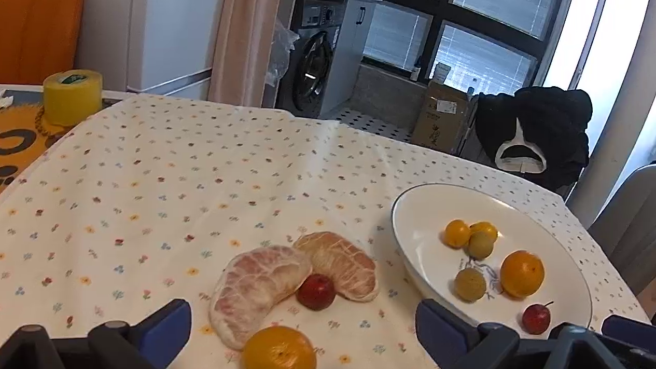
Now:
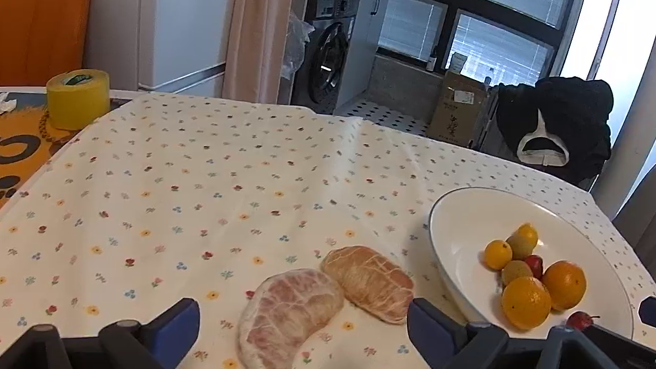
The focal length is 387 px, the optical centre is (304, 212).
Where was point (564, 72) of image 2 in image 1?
[546, 83]
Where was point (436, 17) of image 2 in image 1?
[422, 27]
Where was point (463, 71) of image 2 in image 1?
[447, 81]
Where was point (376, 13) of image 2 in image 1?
[361, 23]
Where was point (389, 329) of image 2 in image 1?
[352, 305]
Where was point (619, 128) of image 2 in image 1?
[597, 137]
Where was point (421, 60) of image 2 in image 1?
[405, 70]
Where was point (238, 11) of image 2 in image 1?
[225, 18]
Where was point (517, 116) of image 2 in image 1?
[495, 124]
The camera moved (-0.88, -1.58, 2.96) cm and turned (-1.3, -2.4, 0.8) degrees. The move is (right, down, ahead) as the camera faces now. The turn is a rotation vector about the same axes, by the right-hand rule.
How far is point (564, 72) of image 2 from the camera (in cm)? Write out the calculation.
Match in image 1: (546, 83)
Lens distortion: too large to triangulate
Depth ≈ 194.1 cm
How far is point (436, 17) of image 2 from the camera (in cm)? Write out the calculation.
Match in image 1: (422, 27)
Lens distortion: too large to triangulate
Depth ≈ 241.9 cm
